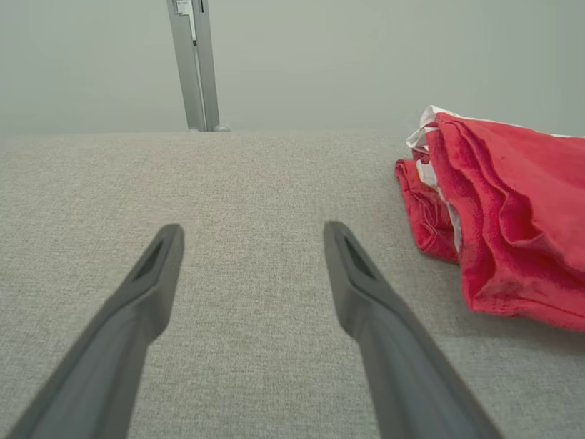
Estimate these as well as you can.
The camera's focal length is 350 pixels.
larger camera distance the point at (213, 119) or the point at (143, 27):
the point at (213, 119)
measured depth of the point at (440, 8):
25.8 inches
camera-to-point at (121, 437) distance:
2.5 inches
